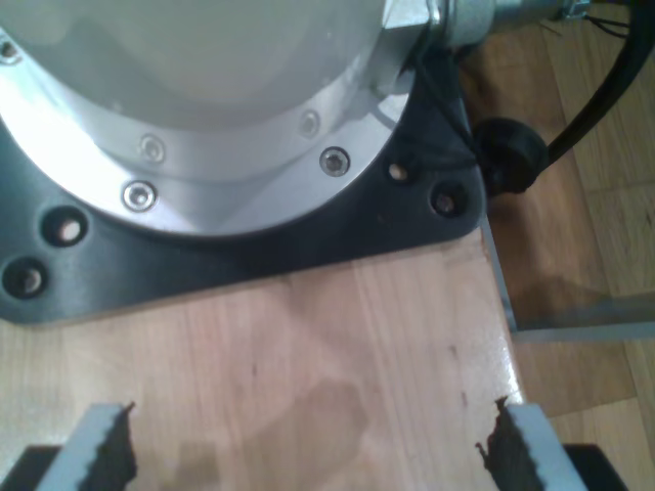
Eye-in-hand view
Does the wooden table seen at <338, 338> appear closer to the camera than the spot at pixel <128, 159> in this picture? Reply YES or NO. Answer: NO
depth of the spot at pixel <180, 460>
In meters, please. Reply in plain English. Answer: From where the picture was taken, the spot at pixel <180, 460> is about 0.172m away.
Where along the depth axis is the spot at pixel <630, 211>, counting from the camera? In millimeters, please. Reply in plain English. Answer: The spot at pixel <630, 211> sits 1081mm from the camera.
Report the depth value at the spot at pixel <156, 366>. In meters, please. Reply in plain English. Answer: The depth of the spot at pixel <156, 366> is 0.175m.
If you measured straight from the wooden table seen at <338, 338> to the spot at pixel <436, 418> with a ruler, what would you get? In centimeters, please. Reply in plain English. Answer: Between the wooden table seen at <338, 338> and the spot at pixel <436, 418>, the distance is 3.7cm.
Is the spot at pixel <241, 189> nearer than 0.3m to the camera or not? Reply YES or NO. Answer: YES
